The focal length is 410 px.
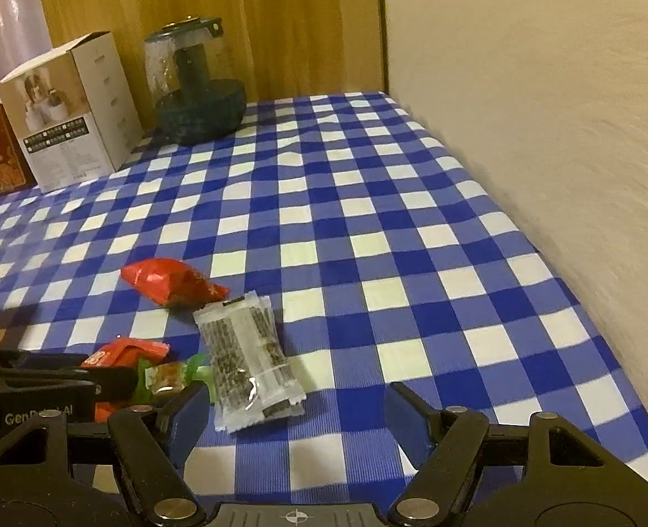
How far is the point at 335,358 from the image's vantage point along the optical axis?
0.235 meters

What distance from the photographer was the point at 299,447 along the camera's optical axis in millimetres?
192

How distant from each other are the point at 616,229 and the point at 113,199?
0.478 metres

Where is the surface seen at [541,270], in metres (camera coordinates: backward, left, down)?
(-0.272, -0.159, 0.003)

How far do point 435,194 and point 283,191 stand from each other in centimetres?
14.3

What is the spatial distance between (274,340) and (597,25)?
0.270 metres

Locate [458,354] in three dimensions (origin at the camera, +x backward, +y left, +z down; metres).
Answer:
(-0.229, -0.079, 0.052)

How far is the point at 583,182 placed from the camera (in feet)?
0.762

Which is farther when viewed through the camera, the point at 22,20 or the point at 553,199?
the point at 22,20

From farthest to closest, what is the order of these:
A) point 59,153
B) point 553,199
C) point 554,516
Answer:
point 59,153, point 553,199, point 554,516

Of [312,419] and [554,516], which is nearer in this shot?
[554,516]

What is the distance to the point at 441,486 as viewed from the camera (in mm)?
61

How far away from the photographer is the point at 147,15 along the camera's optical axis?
488mm

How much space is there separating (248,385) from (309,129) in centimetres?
39.0

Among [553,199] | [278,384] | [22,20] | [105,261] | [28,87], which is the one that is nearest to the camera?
[278,384]

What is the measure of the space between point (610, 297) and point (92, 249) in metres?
0.430

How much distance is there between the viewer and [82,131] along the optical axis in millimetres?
443

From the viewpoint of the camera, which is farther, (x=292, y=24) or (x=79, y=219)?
(x=292, y=24)

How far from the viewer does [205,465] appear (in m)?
0.186

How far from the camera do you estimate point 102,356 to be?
21.4 centimetres

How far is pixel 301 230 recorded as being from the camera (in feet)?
1.116

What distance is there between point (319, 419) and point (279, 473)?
0.036 meters

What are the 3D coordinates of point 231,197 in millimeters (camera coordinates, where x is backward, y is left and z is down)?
(-394, 90, -65)
